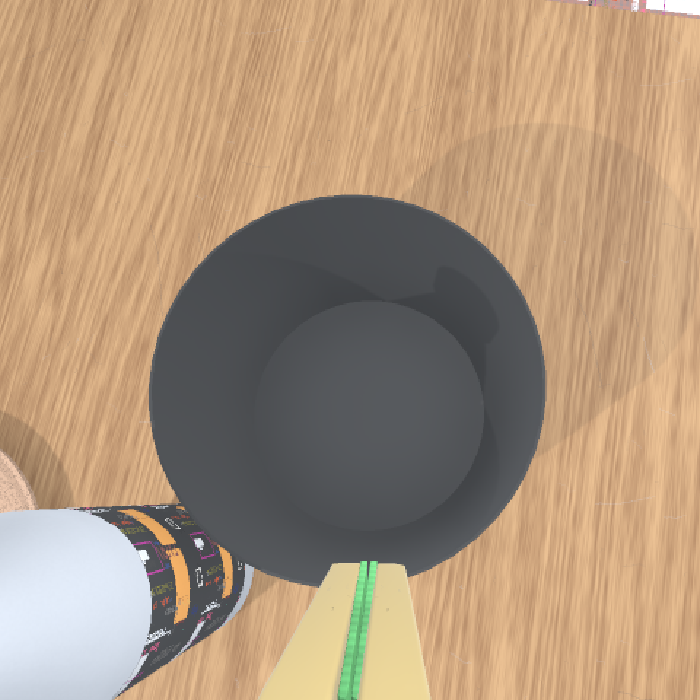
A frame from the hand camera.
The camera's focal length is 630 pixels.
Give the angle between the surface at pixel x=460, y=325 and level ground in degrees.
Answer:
75
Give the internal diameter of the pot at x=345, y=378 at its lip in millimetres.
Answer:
135
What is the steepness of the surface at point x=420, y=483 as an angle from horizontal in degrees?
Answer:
0
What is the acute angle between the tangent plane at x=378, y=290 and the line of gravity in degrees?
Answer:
16
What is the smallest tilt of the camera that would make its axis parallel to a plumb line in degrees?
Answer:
14
